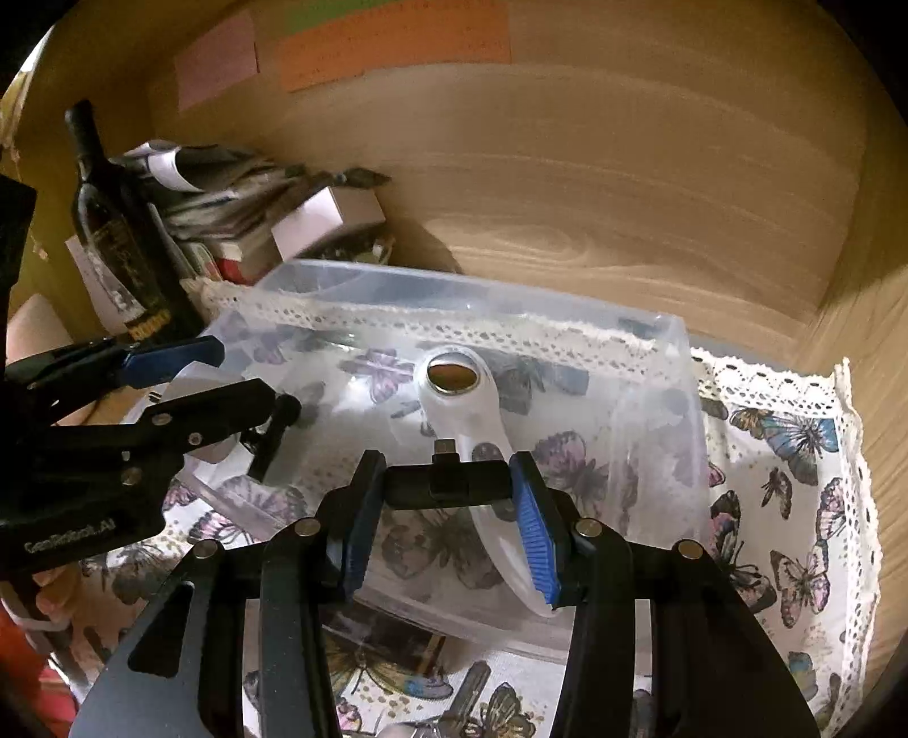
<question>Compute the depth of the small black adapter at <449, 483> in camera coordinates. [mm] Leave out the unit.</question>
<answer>115</answer>
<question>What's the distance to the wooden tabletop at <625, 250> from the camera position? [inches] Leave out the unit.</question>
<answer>9.8</answer>
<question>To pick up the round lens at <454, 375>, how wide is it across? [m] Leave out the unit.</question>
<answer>0.026</answer>
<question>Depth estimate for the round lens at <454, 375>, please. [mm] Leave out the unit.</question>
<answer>183</answer>
